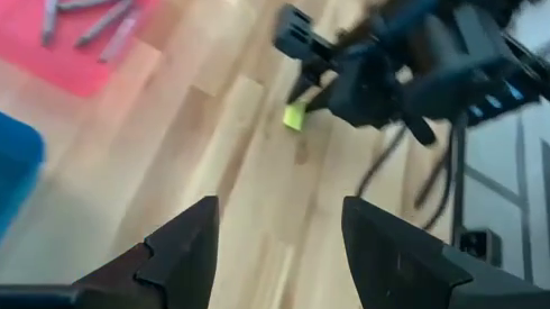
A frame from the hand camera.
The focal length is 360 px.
**Of the point at x=479, y=287 and the point at x=424, y=178, which sits deeper in the scene?**
Of the point at x=479, y=287 and the point at x=424, y=178, the one farther from the camera is the point at x=424, y=178.

**How far away from the viewer does the point at x=65, y=196 sit? Use inches.**
Measured from the camera, the point at x=65, y=196 is 12.2 inches away.

**Checking: how far is the point at x=257, y=199 from my camera right now? Use inches.**
The camera sees the point at x=257, y=199 at a depth of 15.7 inches.

**Depth to the point at x=26, y=199, please. Use inches.**
The picture puts the point at x=26, y=199 at a depth of 11.6 inches.

**Work out how far the point at x=115, y=246 is from the camera's viewpoint. Use inches.**
The distance between the lens and the point at x=115, y=246 is 12.6 inches.

**So how far away from us is the point at x=60, y=264 in this picture? Use inches.**
The distance between the lens and the point at x=60, y=264 is 11.6 inches.

**How distant is the point at x=60, y=264 from the point at x=479, y=287? Use inches.**
Between the point at x=479, y=287 and the point at x=60, y=264, the distance is 12.8 inches.

**What's the 3D distance the point at x=424, y=178 to the point at x=257, y=199? Use inches.**
The Euclidean distance from the point at x=424, y=178 to the point at x=257, y=199 measures 10.7 inches.

